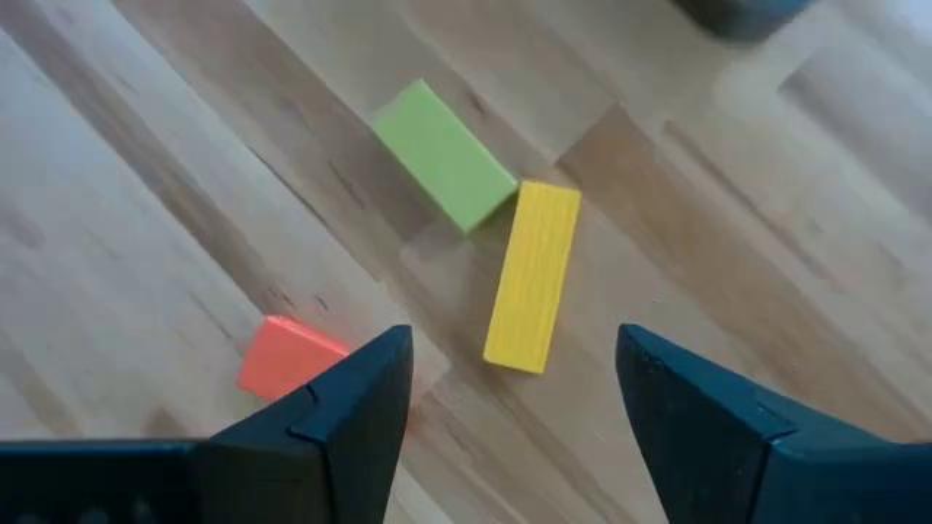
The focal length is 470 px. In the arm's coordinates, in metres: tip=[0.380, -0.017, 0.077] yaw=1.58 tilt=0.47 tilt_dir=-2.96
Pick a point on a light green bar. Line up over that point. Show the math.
Light green bar: pixel (457, 172)
Where the gripper would land: (518, 331)
Error right in the picture ≈ -0.024 m
Error up in the picture ≈ 0.062 m
Picture right, in the arm's axes = (cos(yaw), sin(yaw)) = (cos(1.58), sin(1.58)) = (-0.009, 1.000)
Picture up, in the arm's axes = (-sin(yaw), cos(yaw)) = (-1.000, -0.009)
Move = error right * picture right + error up * picture up = -0.024 * (-0.009, 1.000) + 0.062 * (-1.000, -0.009) = (-0.062, -0.025) m
Target = tip + move = (0.380, -0.017) + (-0.062, -0.025) = (0.318, -0.042) m
Distance to move = sqrt((-0.062)^2 + (-0.025)^2) = 0.067 m
Lined up before the move (within 0.02 m)? 0.067 >= 0.02, so no
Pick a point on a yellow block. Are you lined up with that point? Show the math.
Yellow block: pixel (548, 204)
Where the gripper would land: (518, 331)
Error right in the picture ≈ 0.011 m
Error up in the picture ≈ 0.050 m
Picture right, in the arm's axes = (cos(yaw), sin(yaw)) = (cos(1.58), sin(1.58)) = (-0.009, 1.000)
Picture up, in the arm's axes = (-sin(yaw), cos(yaw)) = (-1.000, -0.009)
Move = error right * picture right + error up * picture up = 0.011 * (-0.009, 1.000) + 0.050 * (-1.000, -0.009) = (-0.050, 0.011) m
Target = tip + move = (0.380, -0.017) + (-0.050, 0.011) = (0.330, -0.006) m
Distance to move = sqrt((-0.050)^2 + 0.011^2) = 0.051 m
Lined up (within 0.02 m)? 0.051 >= 0.02, so no
